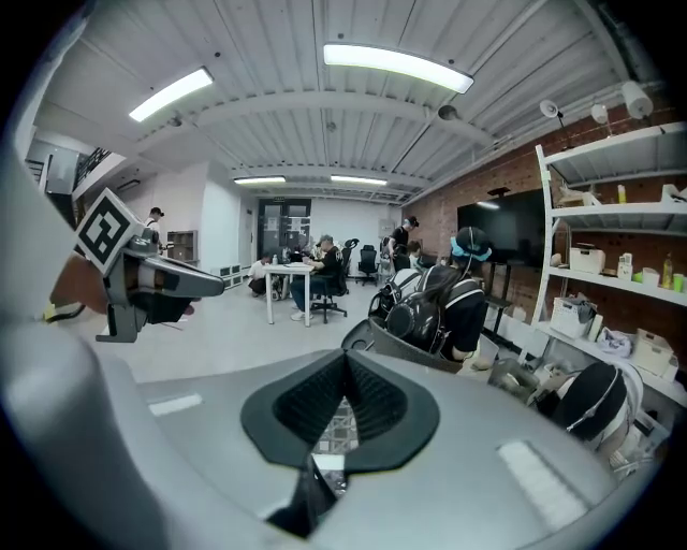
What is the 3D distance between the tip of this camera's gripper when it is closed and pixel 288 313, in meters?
2.522

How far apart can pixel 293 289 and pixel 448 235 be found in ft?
9.550

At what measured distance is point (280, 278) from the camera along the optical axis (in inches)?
118.51

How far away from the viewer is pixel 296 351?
1482 millimetres

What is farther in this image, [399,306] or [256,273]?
[256,273]

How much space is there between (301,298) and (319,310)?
555 mm

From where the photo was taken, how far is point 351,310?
266.7cm

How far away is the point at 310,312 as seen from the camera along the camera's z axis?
2477 mm

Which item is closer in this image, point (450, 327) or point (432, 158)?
point (450, 327)

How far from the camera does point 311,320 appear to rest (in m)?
2.198

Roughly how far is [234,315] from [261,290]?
0.959m

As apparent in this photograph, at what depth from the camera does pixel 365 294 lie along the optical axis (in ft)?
12.036

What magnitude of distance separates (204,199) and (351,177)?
3.130 m

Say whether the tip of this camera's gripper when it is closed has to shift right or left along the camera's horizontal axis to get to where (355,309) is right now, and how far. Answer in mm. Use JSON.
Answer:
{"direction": "right", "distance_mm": 161}

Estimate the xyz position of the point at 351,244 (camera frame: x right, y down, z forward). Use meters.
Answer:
(0.070, -0.398, 2.368)

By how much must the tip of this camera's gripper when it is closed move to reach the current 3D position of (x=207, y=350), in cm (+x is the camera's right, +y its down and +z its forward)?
(-138.1, 74.1, 112.1)

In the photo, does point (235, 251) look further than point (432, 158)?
Yes

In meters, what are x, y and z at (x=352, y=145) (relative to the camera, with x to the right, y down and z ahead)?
(0.103, -2.239, 2.464)

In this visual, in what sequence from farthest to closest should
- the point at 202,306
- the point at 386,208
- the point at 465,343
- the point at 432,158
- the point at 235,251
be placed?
the point at 386,208
the point at 235,251
the point at 432,158
the point at 202,306
the point at 465,343

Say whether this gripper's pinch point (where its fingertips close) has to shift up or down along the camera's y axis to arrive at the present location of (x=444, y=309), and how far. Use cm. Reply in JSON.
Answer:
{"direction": "down", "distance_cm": 11.8}

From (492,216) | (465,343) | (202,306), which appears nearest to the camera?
(465,343)

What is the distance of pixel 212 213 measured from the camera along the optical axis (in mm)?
2867

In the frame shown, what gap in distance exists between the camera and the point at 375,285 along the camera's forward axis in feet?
15.411

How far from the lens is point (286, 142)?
7.690 feet

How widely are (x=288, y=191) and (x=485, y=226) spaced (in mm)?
4756

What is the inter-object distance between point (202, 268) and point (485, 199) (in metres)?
5.290

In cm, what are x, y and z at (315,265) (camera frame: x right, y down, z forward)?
(-41.8, -7.1, 210.7)
